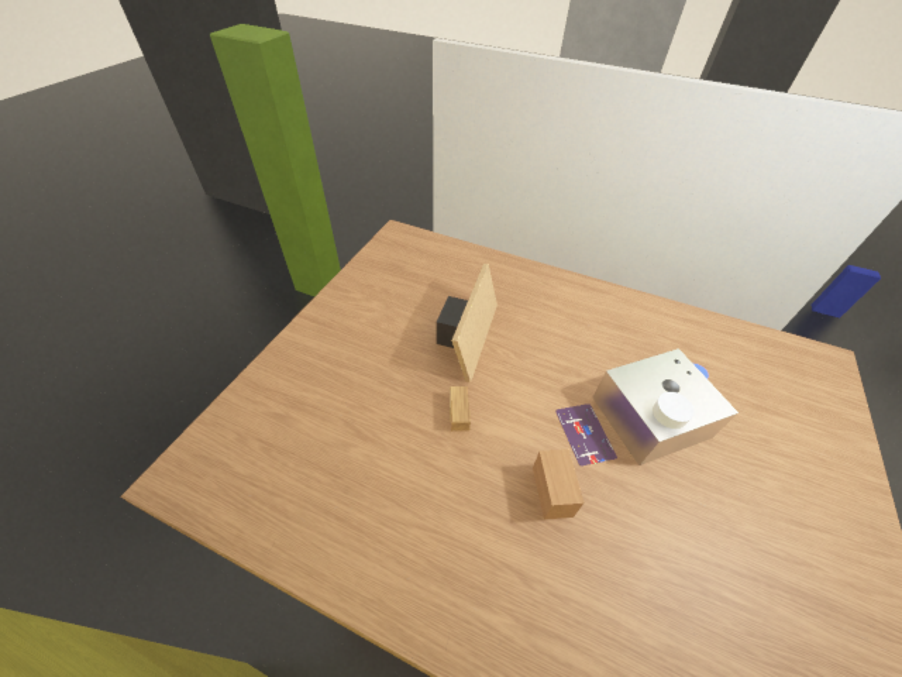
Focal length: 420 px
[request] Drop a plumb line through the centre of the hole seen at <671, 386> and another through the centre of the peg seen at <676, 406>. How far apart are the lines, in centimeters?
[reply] 4.5 cm.
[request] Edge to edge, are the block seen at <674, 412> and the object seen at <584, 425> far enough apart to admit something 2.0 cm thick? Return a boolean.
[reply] False
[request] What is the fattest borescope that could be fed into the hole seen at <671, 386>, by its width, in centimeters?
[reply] 2.3 cm.
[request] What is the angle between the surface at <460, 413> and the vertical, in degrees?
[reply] 89°.
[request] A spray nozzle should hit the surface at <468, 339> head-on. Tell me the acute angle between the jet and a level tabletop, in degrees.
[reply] 16°.
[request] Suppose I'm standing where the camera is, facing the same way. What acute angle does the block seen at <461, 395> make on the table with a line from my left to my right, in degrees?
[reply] 87°.
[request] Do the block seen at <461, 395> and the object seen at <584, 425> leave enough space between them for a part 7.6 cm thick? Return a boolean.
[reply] True
